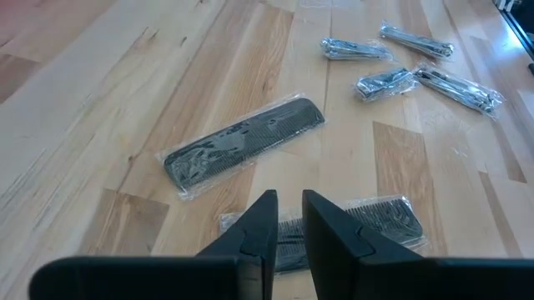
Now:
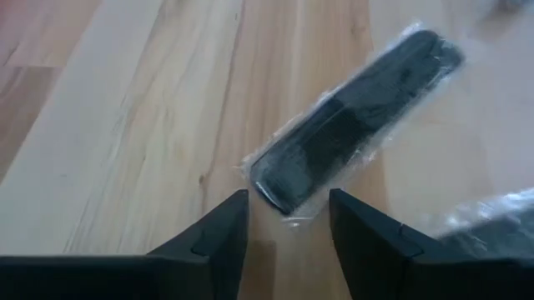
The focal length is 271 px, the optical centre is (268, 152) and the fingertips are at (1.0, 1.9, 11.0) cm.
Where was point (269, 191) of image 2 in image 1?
[174, 174]
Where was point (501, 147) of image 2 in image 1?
[328, 175]
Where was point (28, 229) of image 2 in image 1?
out of view
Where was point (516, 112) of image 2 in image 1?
[344, 158]
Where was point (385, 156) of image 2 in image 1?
[257, 167]
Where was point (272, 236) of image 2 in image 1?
[168, 201]
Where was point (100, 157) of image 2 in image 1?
[58, 130]
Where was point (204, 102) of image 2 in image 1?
[147, 110]
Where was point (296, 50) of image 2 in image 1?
[222, 90]
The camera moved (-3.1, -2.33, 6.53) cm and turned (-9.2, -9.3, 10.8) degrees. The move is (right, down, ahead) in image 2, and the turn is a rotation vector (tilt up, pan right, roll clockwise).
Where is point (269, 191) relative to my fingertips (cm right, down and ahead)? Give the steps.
Match in image 1: (174, 174)
Lens distortion: small
Corrected for the turn = (174, 174) rotated by (9.2, 9.3, -10.8) degrees = (223, 143)
Parallax in y = 143 − 191 = -48 px
Pixels from centre = 143 − 152 = -9 px
Depth = (focal length × move down − pixels from centre × move ahead) ÷ parallax = (271 × (-2.33) − (-9) × 6.53) ÷ (-48) = (-631.43 − (-58.77)) ÷ (-48) = -572.66 ÷ (-48) = 11.9 cm
Right of the camera = (x − centre x) × depth ÷ focal length = (269 − 268) × 11.9 ÷ 271 = 0.0 cm
Down from the camera = (y − centre y) × depth ÷ focal length = (191 − 152) × 11.9 ÷ 271 = 1.7 cm
From the fingertips = (right, down, depth) − fingertips = (0.0, 1.7, 11.9) − (1.0, 1.9, 11.0) = (-1.0, -0.2, 0.9) cm
Would the fingertips close on that exact spot? maybe
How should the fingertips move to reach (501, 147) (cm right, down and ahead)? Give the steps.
Match in image 1: (328, 175)
Lens distortion: small
Corrected for the turn = (328, 175) rotated by (9.2, 9.3, -10.8) degrees = (376, 115)
Parallax in x = 376 − 501 = -125 px
Pixels from centre = 376 − 268 = 108 px
Depth = (focal length × move right − pixels from centre × move ahead) ÷ parallax = (271 × (-3.1) − 108 × 6.53) ÷ (-125) = (-840.1 − 705.24) ÷ (-125) = -1545.34 ÷ (-125) = 12.4 cm
Right of the camera = (x − centre x) × depth ÷ focal length = (501 − 268) × 12.4 ÷ 271 = 10.7 cm
Down from the camera = (y − centre y) × depth ÷ focal length = (147 − 152) × 12.4 ÷ 271 = -0.2 cm
From the fingertips = (right, down, depth) − fingertips = (10.7, -0.2, 12.4) − (1.0, 1.9, 11.0) = (9.7, -2.1, 1.4) cm
Would the fingertips close on that exact spot? no
